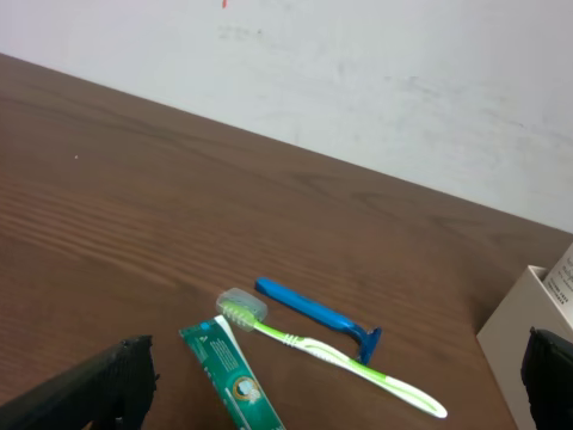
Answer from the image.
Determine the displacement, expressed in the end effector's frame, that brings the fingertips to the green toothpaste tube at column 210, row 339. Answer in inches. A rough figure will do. 3 to the left, 5 down and 5 forward
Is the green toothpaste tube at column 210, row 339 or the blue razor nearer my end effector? green toothpaste tube
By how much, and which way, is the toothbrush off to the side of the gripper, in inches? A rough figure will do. 3 to the left
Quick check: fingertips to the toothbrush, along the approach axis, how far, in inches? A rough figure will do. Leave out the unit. 6
